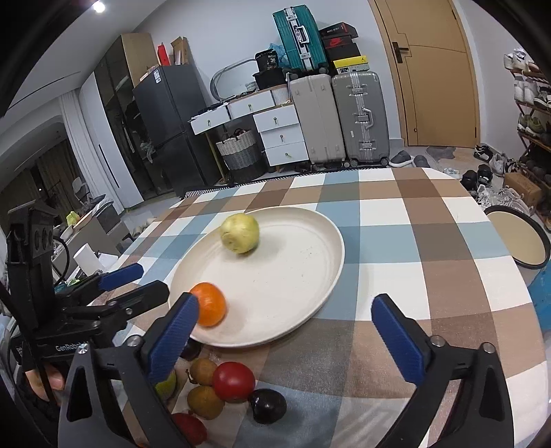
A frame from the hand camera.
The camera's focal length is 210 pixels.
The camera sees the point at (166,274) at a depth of 28.3 cm.
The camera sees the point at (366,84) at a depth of 107.0 cm.
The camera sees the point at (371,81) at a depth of 104.5 cm.
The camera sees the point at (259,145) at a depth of 178.9 cm.
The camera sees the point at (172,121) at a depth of 158.2 cm.
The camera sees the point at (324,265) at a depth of 21.1 cm.
